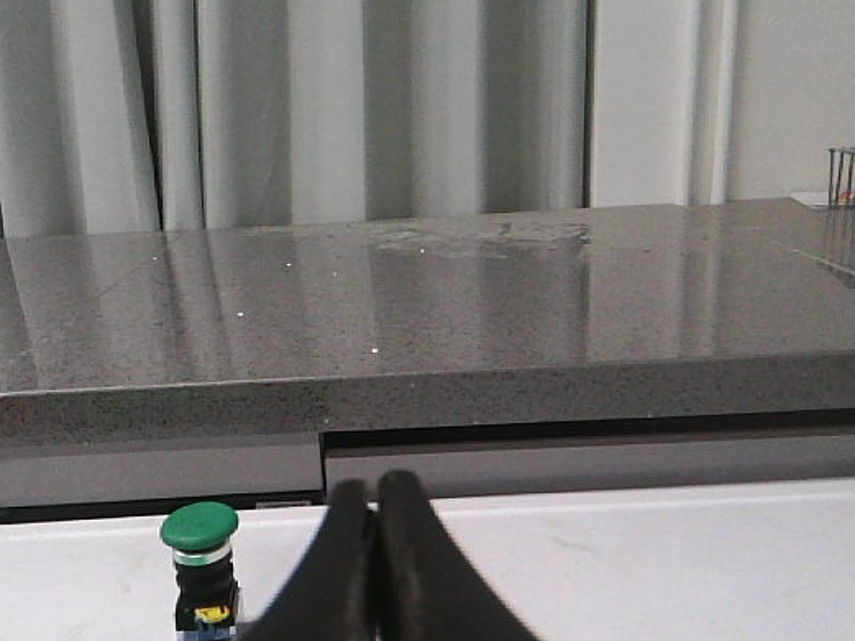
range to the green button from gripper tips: 30.4 centimetres.
